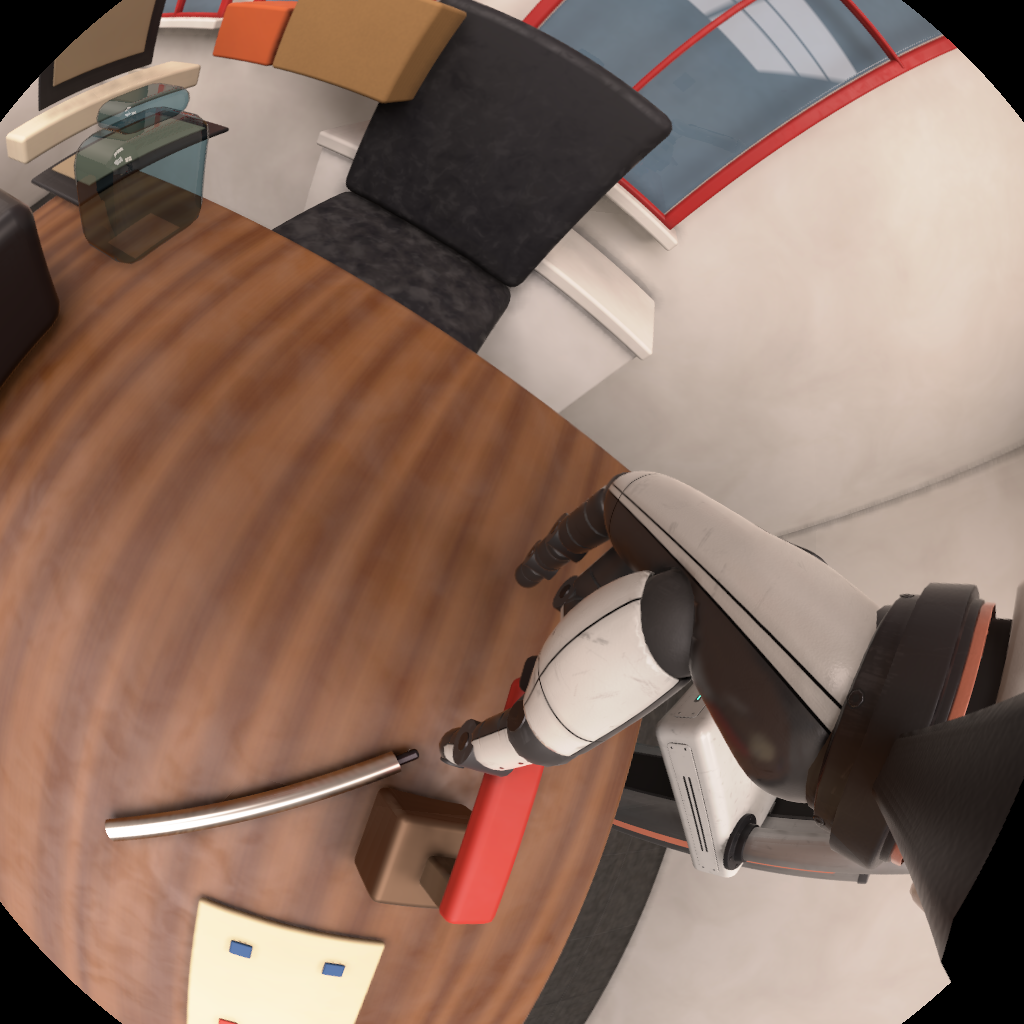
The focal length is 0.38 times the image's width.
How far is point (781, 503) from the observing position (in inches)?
58.93

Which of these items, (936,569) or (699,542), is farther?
(936,569)

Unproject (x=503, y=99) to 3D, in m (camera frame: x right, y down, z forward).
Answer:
(-0.015, -0.717, 0.399)

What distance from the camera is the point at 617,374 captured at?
1.274m

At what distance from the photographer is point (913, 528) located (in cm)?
102.3

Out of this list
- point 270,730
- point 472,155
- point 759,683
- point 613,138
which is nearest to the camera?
point 759,683

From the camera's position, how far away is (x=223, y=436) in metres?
0.215

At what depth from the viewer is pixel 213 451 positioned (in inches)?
8.23

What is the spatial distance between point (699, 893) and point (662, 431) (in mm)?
2013

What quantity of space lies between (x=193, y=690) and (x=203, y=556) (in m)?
0.086

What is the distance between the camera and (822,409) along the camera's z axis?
1.036 metres

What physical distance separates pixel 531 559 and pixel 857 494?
1835 mm

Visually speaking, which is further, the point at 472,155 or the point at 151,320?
the point at 472,155

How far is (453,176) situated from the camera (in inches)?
21.88

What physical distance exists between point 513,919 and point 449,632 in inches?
11.09

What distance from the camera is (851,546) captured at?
1290 mm

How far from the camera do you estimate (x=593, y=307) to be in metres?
0.775

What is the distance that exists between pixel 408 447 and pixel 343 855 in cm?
31.1

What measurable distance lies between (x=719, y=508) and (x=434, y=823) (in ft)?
0.722

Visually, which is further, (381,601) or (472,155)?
(472,155)

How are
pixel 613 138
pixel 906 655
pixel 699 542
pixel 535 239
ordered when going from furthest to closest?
pixel 535 239 → pixel 613 138 → pixel 699 542 → pixel 906 655

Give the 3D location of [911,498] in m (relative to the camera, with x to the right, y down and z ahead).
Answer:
(1.785, -0.060, 1.072)

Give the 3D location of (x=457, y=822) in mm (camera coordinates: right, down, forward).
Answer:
(-33, 187, 180)
